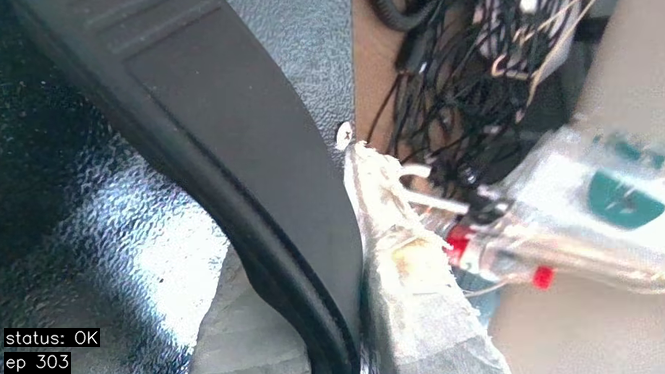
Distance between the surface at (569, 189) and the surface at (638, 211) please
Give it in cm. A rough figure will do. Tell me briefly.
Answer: I get 7 cm.
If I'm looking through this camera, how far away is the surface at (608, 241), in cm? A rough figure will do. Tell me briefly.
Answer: Around 56 cm.
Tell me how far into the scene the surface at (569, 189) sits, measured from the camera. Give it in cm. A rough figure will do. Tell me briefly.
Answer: The camera is 56 cm from the surface at (569, 189).
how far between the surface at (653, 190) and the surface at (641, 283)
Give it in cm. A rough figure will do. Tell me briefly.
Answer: I get 12 cm.
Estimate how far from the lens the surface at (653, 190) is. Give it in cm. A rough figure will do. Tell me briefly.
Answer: Around 55 cm.
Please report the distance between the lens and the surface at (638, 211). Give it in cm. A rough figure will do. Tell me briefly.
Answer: 55 cm from the camera.
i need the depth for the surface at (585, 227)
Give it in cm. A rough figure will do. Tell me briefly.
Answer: It's roughly 56 cm from the lens.
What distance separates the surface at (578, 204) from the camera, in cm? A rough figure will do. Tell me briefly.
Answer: Its depth is about 56 cm.
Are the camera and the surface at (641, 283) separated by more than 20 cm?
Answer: yes
